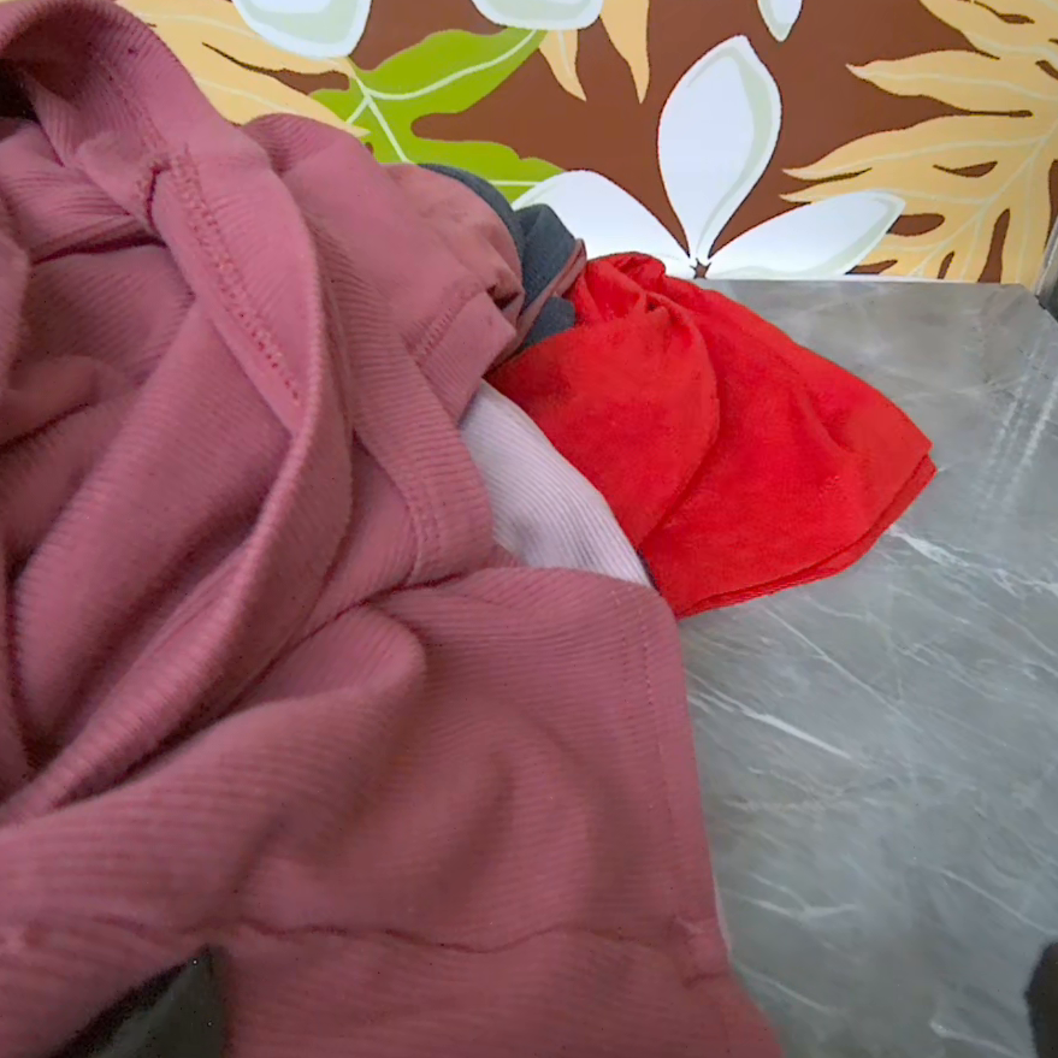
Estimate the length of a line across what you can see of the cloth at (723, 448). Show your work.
Real size ≈ 13.5 cm
Edges: (575, 306), (845, 566)
Size in the image = √((845 − 575)² + (566 − 306)²) = 375 px
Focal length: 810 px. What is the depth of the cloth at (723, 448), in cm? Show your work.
Depth = focal length × real size / size in the image = 810 × 13.5 / 375 = 29.2 cm
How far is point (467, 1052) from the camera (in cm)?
10.9
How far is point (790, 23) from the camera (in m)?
0.406
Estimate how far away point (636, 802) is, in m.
0.161
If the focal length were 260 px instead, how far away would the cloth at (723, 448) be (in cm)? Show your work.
Depth = focal length × real size / size in the image = 260 × 13.5 / 375 = 9.4 cm
